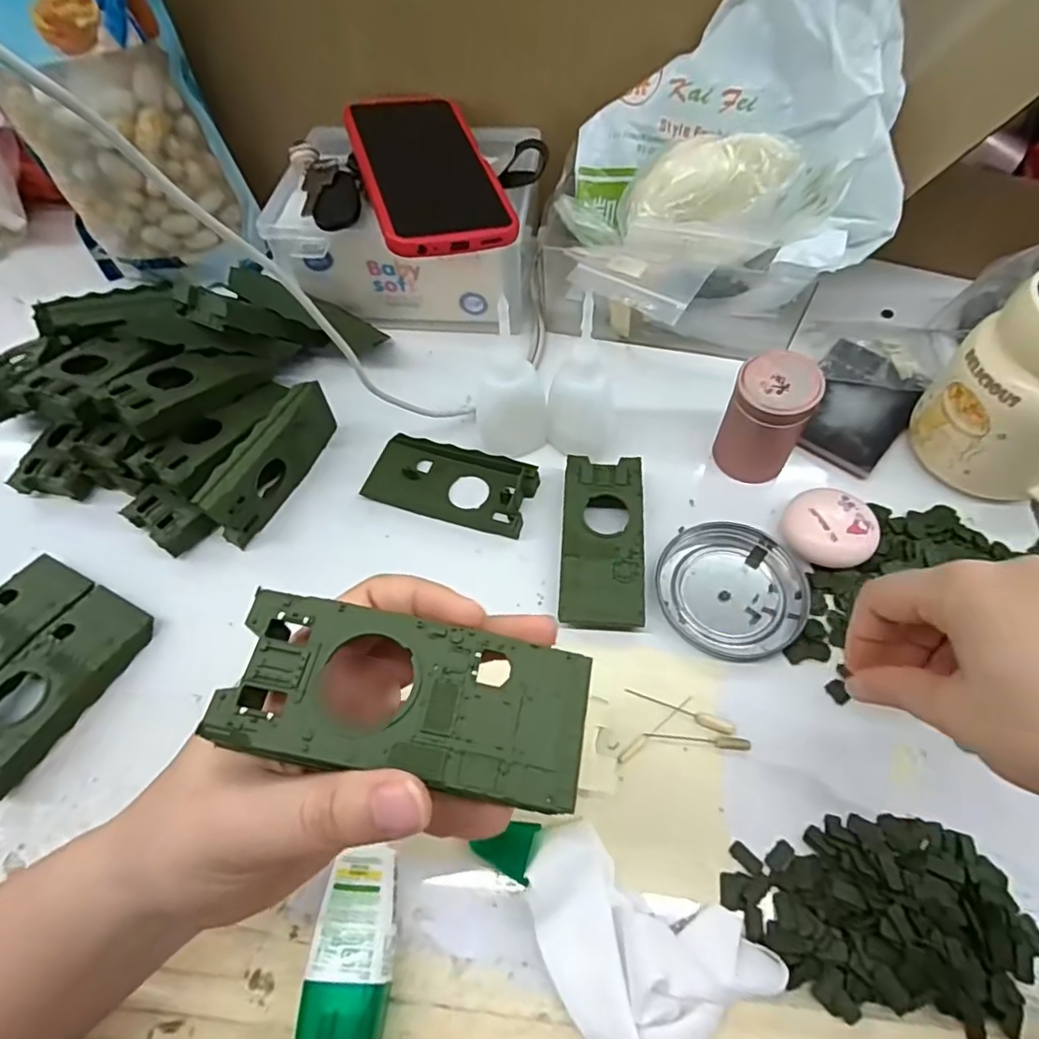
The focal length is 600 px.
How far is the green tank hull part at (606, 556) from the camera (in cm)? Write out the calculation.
Opposite edges: (606, 463), (600, 630)
Actual size ≈ 9.6 cm
Size in pixels = sqrt((606 - 600)^2 + (630 - 463)^2) = 167 px
Distance = focal length * actual size / size in pixels = 600 * 9.6 / 167 = 34.5 cm
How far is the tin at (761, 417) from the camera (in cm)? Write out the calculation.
Opposite edges: (798, 353), (728, 476)
Actual size ≈ 8.3 cm
Size in pixels = sqrt((798 - 728)^2 + (476 - 353)^2) = 142 px
Distance = focal length * actual size / size in pixels = 600 * 8.3 / 142 = 35.1 cm
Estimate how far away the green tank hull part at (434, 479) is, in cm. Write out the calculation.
Opposite edges: (379, 456), (533, 497)
Actual size ≈ 9.9 cm
Size in pixels = sqrt((533 - 379)^2 + (497 - 456)^2) = 159 px
Distance = focal length * actual size / size in pixels = 600 * 9.9 / 159 = 37.4 cm
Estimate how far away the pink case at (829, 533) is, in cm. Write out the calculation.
Opposite edges: (778, 528), (880, 528)
Actual size ≈ 5.7 cm
Size in pixels = 880 - 778 = 102 px
Distance = focal length * actual size / size in pixels = 600 * 5.7 / 102 = 33.5 cm
